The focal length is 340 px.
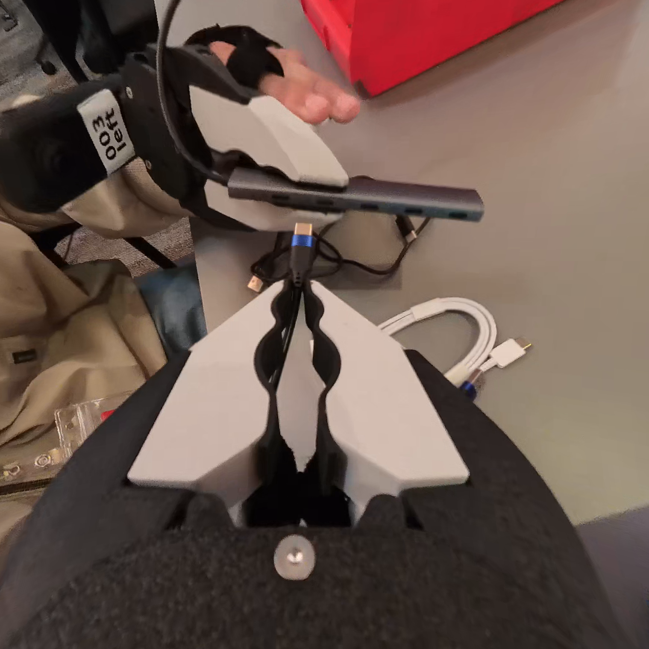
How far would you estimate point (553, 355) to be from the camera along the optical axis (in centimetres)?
22.4

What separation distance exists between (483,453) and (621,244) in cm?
24.5

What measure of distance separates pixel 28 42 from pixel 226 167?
3366 millimetres

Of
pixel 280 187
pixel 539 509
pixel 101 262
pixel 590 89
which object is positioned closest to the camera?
pixel 539 509

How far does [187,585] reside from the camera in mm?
46

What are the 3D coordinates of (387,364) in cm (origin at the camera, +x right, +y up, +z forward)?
(1.6, -1.0, 9.2)

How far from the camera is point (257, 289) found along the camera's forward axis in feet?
0.94

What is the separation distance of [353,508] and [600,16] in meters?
0.44

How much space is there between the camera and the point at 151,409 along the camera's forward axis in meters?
0.07

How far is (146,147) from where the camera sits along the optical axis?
0.679 ft

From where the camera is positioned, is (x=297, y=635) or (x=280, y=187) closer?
(x=297, y=635)

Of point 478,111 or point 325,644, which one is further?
point 478,111

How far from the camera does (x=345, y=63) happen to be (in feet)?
0.99

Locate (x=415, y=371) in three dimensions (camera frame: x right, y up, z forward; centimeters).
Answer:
(2.3, -1.2, 9.0)

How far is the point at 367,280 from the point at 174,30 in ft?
1.65

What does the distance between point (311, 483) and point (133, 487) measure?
0.604ft

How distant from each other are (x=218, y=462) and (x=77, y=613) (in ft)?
0.09

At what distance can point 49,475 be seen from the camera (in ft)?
0.84

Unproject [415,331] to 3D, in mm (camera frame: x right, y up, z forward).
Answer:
(63, -4, 249)

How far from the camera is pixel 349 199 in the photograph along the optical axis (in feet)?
0.53

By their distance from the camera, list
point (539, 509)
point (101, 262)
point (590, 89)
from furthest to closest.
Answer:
point (101, 262) > point (590, 89) > point (539, 509)

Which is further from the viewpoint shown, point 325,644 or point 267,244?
point 267,244

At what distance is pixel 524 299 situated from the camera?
0.786 feet
